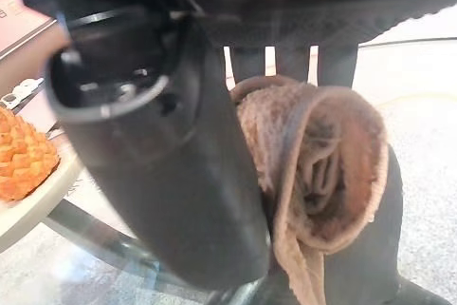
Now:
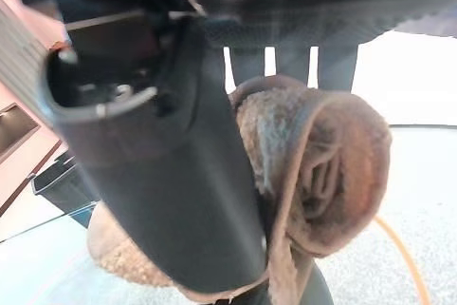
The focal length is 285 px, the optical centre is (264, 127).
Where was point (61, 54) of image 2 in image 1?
on the gripper
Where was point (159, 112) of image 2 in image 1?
on the gripper
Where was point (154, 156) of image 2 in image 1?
on the gripper
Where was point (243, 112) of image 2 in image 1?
moved
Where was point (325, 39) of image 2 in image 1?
on the gripper
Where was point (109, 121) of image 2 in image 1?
on the gripper
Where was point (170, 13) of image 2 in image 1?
on the gripper
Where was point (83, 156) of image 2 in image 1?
on the gripper
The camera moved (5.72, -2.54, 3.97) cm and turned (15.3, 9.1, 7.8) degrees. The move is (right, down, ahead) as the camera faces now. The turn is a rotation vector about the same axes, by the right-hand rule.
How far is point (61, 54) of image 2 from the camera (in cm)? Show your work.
In image 1: it moves with the camera, so can't triangulate
Estimated depth ~ 5.4 cm
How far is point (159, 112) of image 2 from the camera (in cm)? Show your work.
In image 1: it moves with the camera, so can't triangulate
Estimated depth ~ 5.1 cm
